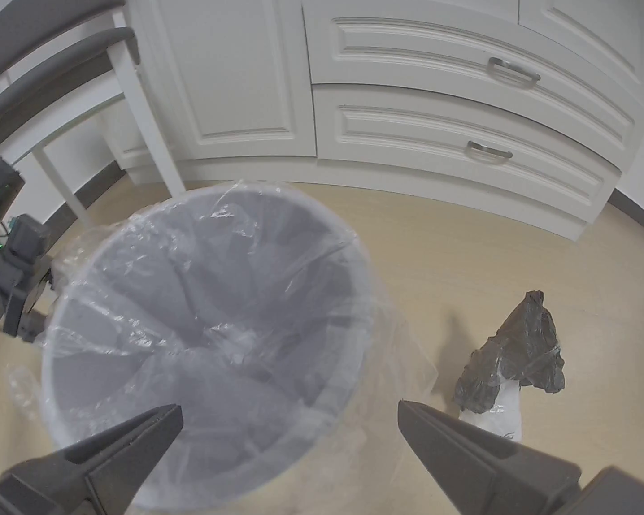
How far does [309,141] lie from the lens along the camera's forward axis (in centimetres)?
56.2

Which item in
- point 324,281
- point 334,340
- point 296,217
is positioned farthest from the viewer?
point 296,217

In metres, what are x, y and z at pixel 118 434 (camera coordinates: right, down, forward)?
(-0.058, 0.051, 0.039)

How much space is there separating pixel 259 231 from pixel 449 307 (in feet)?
1.154

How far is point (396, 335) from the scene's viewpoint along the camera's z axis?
0.348 metres

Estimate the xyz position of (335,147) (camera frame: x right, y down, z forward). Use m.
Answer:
(0.038, -0.270, 0.559)

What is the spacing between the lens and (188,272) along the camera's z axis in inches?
7.44

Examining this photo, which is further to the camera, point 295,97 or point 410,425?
point 295,97

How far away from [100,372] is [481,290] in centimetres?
56.0

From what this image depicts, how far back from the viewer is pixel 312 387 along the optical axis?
0.294 feet

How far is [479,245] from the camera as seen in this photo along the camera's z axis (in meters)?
0.488

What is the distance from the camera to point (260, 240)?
0.606 feet

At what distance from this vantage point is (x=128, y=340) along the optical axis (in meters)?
0.150

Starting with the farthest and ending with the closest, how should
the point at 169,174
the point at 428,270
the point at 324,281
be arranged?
the point at 428,270
the point at 169,174
the point at 324,281

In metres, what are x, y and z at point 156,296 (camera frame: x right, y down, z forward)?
(-0.150, 0.032, 0.176)

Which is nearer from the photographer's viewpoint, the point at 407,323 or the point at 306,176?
the point at 407,323

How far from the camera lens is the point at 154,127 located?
0.263m

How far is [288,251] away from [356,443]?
0.261 meters

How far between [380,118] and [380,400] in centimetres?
54.0

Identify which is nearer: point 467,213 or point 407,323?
point 407,323

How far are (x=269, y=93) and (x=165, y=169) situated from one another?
32.1cm

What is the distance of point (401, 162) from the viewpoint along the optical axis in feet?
1.795

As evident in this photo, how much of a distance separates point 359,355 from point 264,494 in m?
0.280
